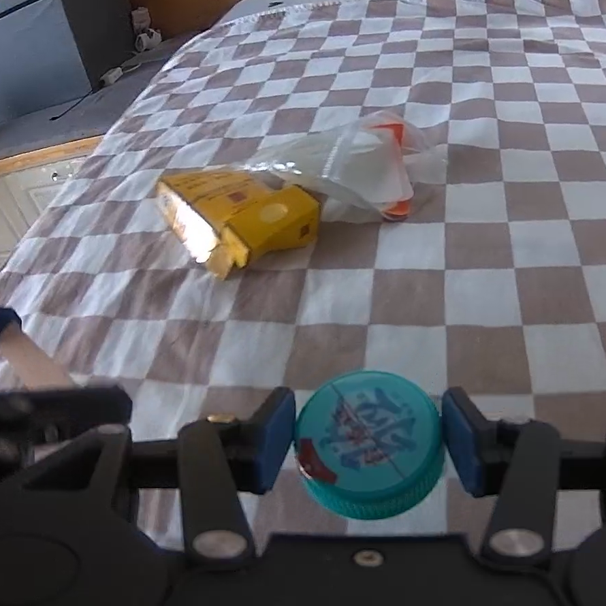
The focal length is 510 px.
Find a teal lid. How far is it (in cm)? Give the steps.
Pixel: (370, 457)
Edges: (297, 452), (440, 437)
Span in the image = sqrt((440 - 297)^2 + (452 - 437)^2) = 144 px
True span ≈ 3.8 cm
Depth = focal length * true span / span in the image = 510 * 3.8 / 144 = 13.5 cm
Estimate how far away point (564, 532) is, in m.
0.160
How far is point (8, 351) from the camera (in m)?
0.187
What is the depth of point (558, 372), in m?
0.218
